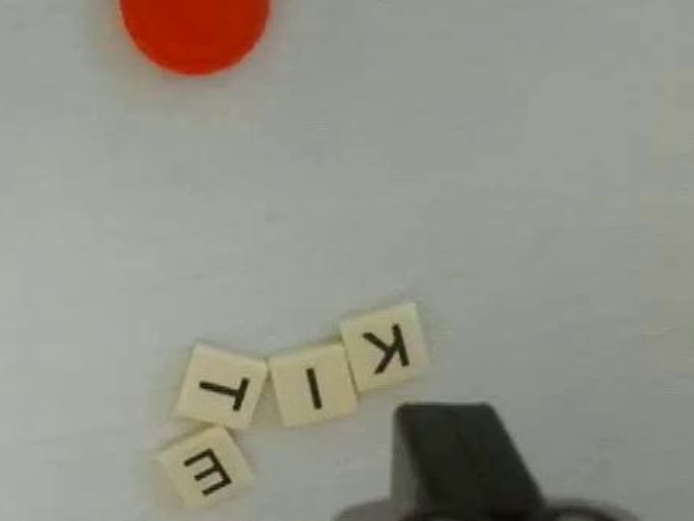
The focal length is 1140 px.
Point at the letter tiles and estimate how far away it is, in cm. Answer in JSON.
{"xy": [312, 382], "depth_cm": 28.3}
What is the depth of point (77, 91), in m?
0.253
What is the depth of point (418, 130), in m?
0.260
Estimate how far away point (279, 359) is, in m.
0.280
